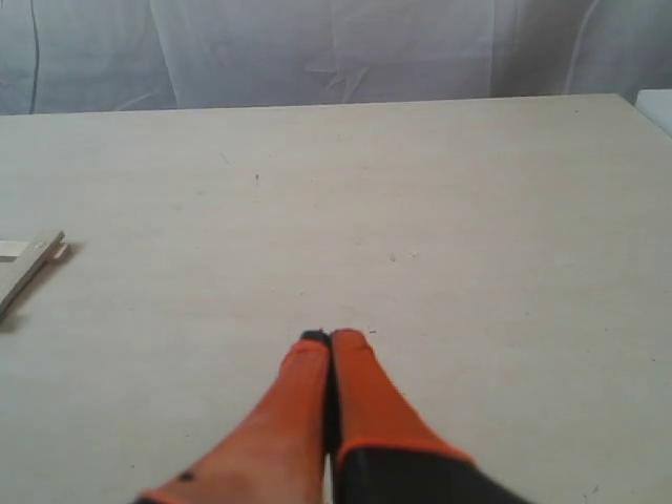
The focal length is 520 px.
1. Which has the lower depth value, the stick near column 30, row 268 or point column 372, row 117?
The stick near column 30, row 268
